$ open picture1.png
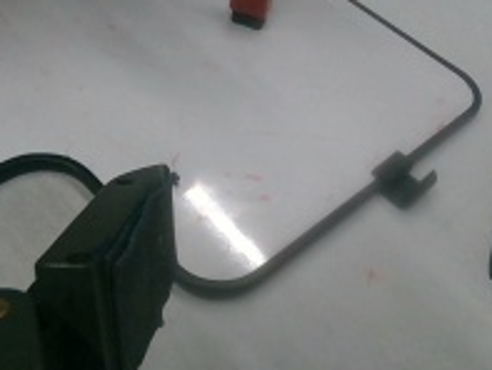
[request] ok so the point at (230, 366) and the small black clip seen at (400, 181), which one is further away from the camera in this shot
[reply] the small black clip seen at (400, 181)
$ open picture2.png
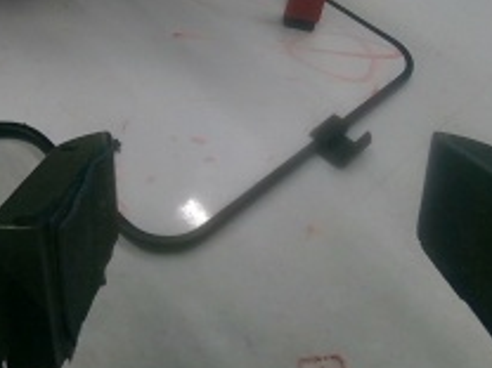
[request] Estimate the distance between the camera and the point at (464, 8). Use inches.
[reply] 10.9 inches
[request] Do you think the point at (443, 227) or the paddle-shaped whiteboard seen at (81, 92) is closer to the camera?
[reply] the point at (443, 227)
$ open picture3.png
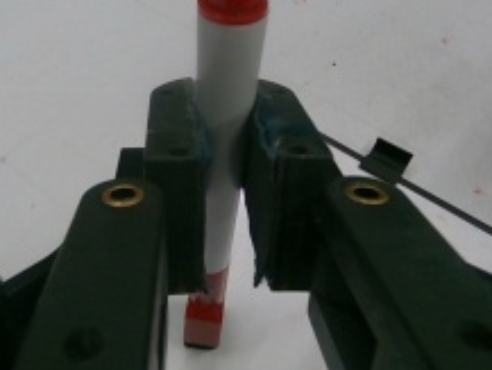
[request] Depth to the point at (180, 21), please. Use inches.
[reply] 10.3 inches
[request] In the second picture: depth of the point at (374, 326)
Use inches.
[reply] 6.3 inches
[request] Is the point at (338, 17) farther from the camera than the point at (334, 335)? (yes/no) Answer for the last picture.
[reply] yes
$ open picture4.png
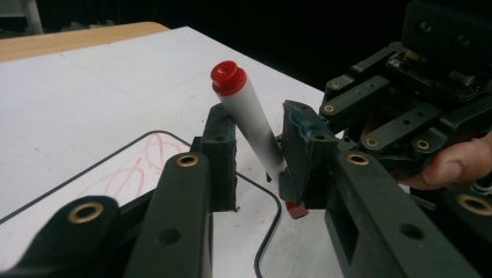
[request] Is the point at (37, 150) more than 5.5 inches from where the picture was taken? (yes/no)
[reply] yes
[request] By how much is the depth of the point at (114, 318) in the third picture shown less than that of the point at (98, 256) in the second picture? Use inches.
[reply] 1.3 inches
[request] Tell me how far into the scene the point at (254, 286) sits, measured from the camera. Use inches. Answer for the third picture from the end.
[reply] 6.4 inches
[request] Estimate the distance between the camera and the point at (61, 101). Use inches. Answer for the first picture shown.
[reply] 8.0 inches
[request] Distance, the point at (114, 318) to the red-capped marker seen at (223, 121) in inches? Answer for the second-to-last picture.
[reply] 2.0 inches
